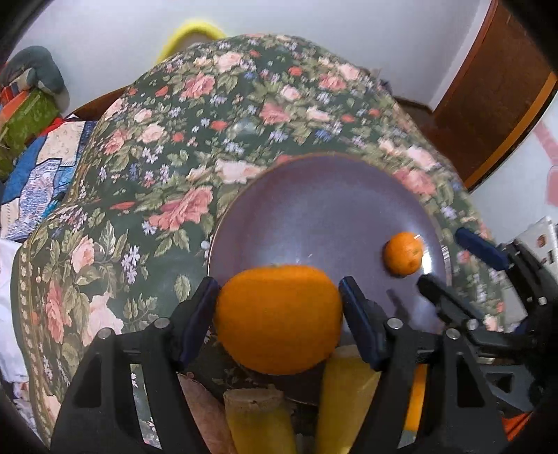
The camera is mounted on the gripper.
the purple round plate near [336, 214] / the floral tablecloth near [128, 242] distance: 169 mm
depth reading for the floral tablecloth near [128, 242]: 141 mm
